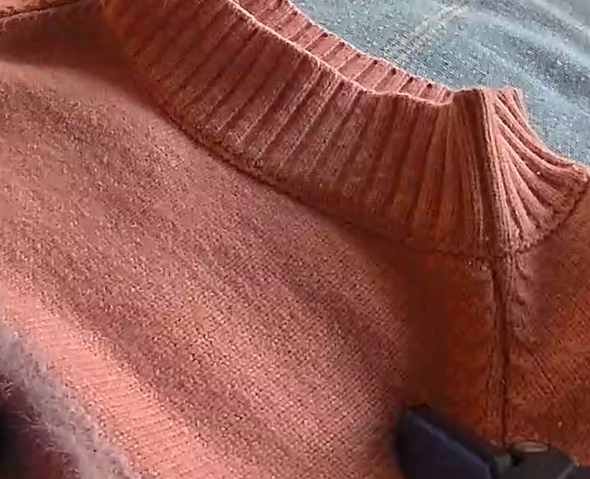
far object pixel [346, 325] vs pixel [399, 26] = pixel [399, 26]
pixel [254, 422] depth estimate (inches) = 5
farther of pixel [484, 230] and pixel [287, 84] = pixel [287, 84]
nearer the camera, pixel [511, 206] or pixel [28, 40] = pixel [511, 206]
measured distance pixel [254, 422] to pixel [399, 26] (inches) = 7
